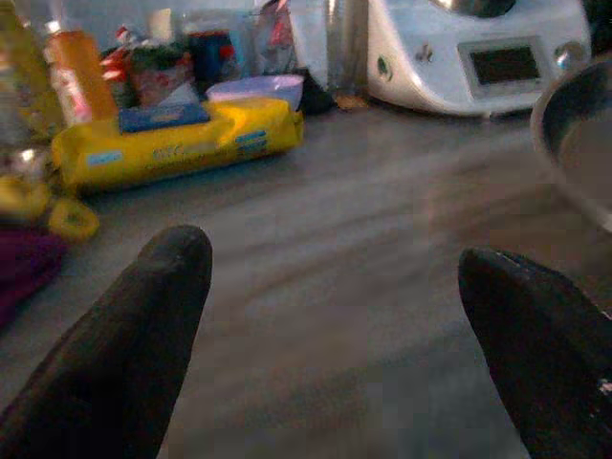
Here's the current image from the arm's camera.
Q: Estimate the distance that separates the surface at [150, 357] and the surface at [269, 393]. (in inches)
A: approx. 4.3 in
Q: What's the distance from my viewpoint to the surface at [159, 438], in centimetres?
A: approx. 7.1 cm
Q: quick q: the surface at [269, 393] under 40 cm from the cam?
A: yes
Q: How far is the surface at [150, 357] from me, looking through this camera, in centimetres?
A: approx. 6.5 cm
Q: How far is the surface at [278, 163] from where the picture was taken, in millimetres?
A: approx. 401 mm
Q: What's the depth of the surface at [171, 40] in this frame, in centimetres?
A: approx. 54.0 cm
